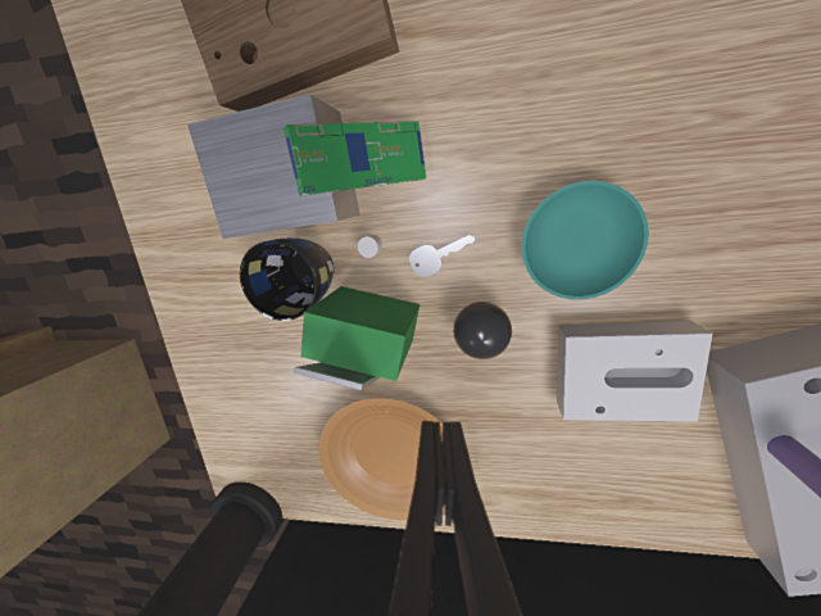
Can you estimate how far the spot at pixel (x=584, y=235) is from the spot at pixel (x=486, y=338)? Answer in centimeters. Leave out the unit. 11.5
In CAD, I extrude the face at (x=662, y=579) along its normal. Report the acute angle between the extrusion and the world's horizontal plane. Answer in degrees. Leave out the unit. 0
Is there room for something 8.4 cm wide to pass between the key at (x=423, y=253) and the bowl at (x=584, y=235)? no
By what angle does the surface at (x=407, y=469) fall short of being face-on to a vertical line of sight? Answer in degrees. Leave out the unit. 0
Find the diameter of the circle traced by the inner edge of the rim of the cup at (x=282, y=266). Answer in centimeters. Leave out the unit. 6.1
